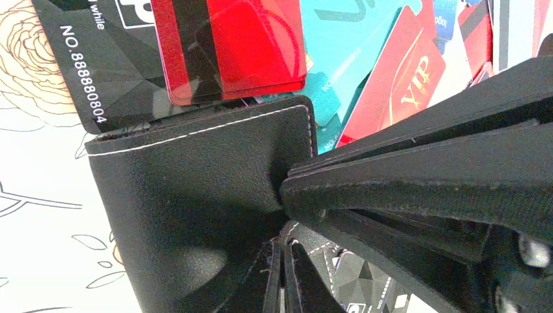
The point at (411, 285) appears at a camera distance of 8 centimeters.
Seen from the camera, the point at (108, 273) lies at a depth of 9 centimeters.
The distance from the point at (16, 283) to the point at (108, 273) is 2 centimeters.
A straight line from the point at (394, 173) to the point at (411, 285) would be 4 centimeters long.
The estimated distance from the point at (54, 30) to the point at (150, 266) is 7 centimeters.
